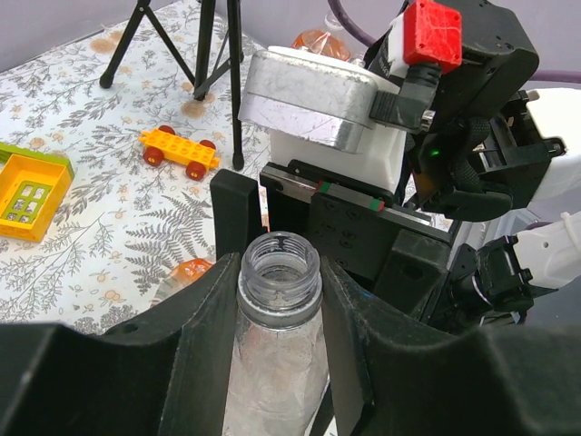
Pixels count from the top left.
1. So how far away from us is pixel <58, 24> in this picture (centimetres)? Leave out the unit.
58.6
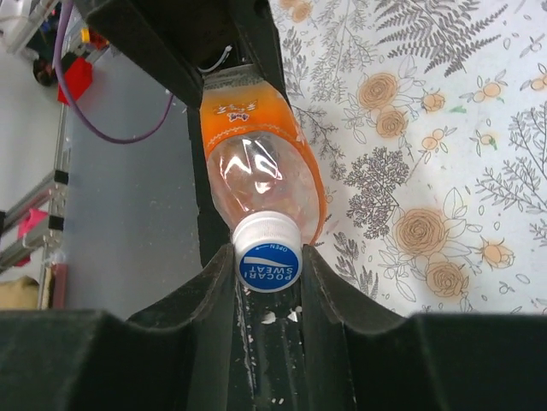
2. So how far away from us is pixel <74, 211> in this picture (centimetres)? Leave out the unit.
66.3
